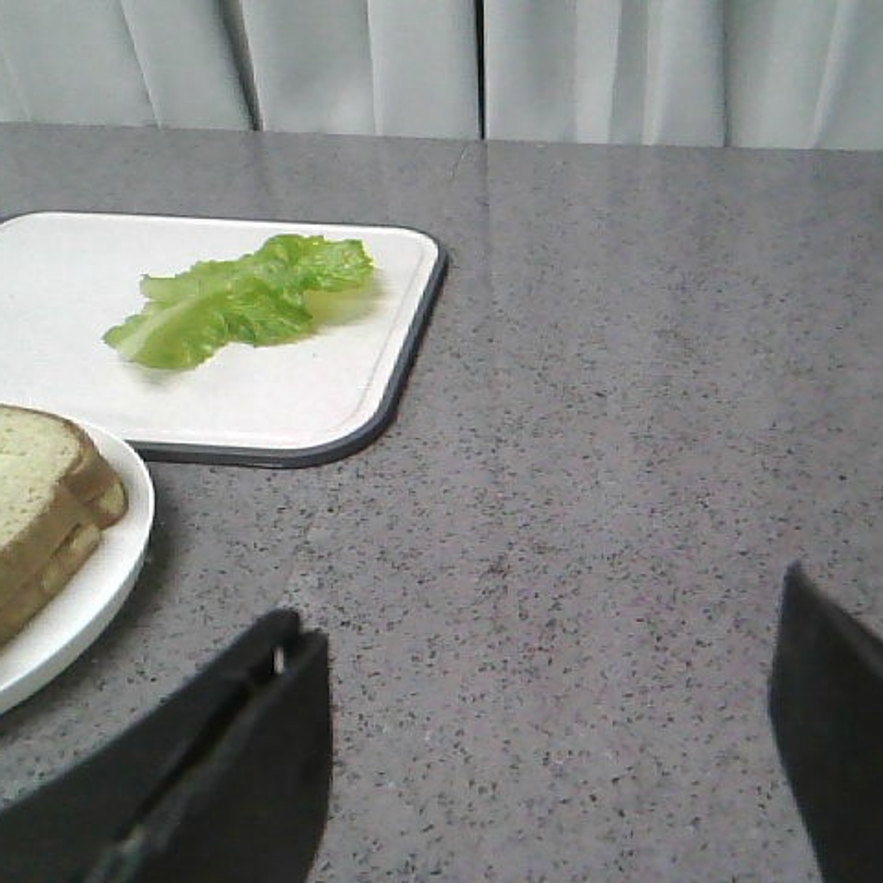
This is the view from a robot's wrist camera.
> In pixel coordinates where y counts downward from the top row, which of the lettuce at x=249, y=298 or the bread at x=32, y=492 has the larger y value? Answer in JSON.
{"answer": "the bread"}
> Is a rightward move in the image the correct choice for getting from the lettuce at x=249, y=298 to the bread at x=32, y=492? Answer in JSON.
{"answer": "no"}
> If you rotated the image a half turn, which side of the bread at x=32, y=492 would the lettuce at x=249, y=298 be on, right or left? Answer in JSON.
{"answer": "left"}
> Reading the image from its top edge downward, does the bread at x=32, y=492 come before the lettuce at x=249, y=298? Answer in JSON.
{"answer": "no"}
